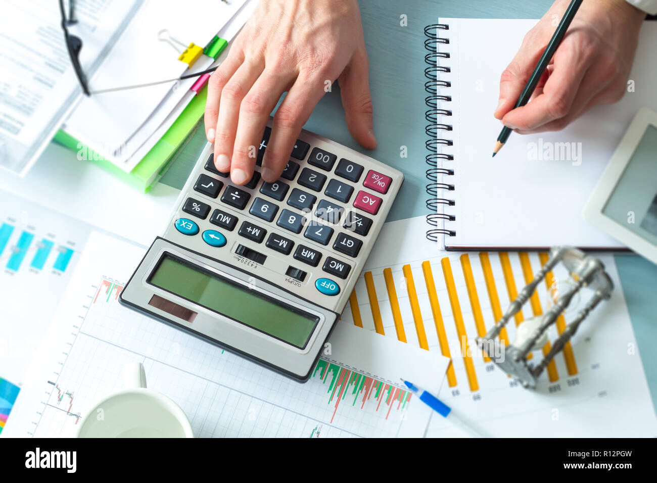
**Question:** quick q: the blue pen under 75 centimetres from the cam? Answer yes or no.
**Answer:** Yes.

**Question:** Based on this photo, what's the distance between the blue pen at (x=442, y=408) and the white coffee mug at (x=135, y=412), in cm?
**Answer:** Approximately 21.0 centimetres.

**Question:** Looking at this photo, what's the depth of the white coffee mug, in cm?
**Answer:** Approximately 43.5 centimetres.

